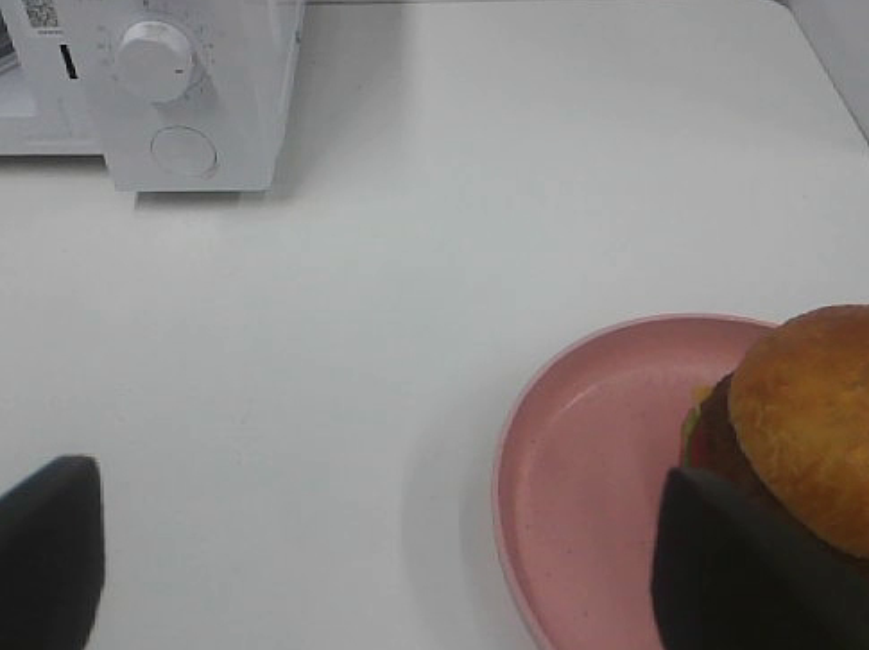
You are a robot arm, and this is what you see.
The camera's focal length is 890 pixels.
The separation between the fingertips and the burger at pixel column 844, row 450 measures 215 millimetres.
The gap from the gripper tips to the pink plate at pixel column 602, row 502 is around 267 millimetres.
